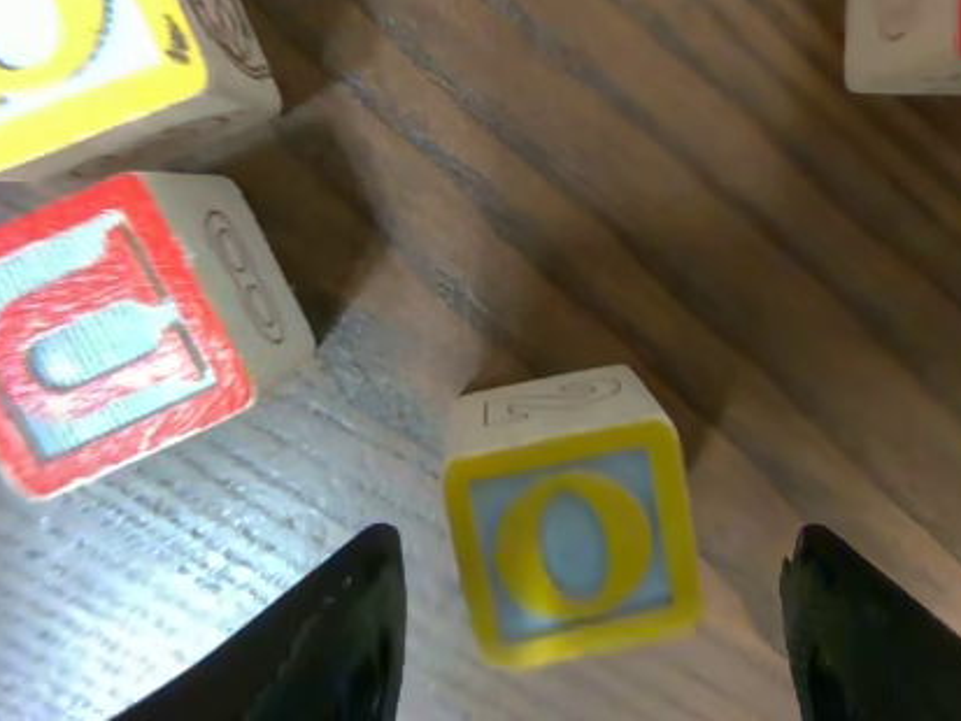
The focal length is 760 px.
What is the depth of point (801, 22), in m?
0.119
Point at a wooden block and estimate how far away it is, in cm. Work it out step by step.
Position in the image: (110, 326)
Edge pixels: (53, 204), (164, 445)
Apparent span = sqrt((164 - 53)^2 + (445 - 204)^2) = 265 px
Actual span ≈ 3.0 cm
Depth = focal length * actual span / apparent span = 760 * 3.0 / 265 = 8.6 cm
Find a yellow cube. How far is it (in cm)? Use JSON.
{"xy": [54, 15], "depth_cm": 8.0}
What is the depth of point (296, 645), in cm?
6.5
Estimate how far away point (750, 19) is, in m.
0.118
